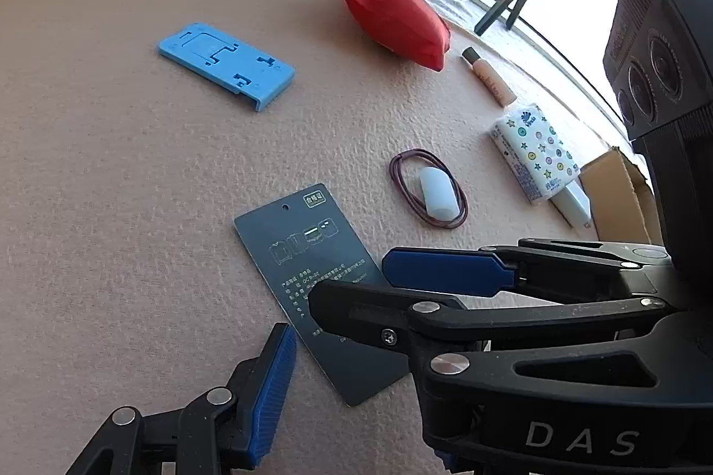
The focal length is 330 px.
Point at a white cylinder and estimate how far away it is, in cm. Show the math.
Position in the image: (440, 199)
Edges: (432, 166), (445, 221)
Size in the image = √((445 − 432)² + (221 − 166)²) = 57 px
Actual size ≈ 3.2 cm
Depth = focal length × actual size / size in the image = 330 × 3.2 / 57 = 18.5 cm
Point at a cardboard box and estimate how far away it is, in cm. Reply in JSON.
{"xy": [617, 190], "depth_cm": 28.1}
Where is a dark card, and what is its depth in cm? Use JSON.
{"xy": [298, 238], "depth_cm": 14.1}
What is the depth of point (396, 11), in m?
0.183
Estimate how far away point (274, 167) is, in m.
0.148
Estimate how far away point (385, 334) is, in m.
0.090
